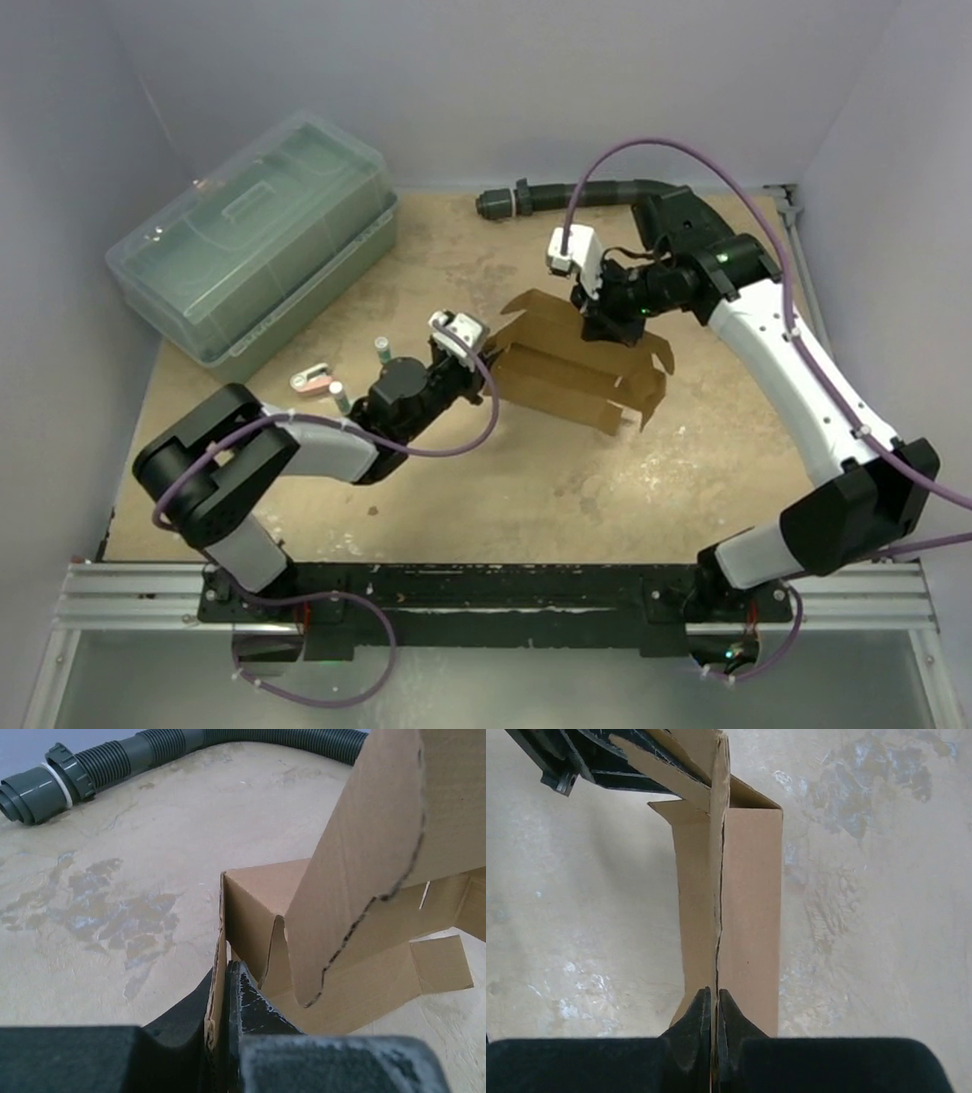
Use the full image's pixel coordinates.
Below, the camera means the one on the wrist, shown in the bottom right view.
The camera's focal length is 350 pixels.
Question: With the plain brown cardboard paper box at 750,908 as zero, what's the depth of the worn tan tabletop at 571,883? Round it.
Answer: Roughly 0.14 m.

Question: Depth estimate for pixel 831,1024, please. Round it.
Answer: Roughly 0.38 m.

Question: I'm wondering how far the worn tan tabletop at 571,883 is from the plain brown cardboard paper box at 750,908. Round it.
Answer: Roughly 0.23 m.

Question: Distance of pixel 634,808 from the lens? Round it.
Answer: Roughly 0.36 m.

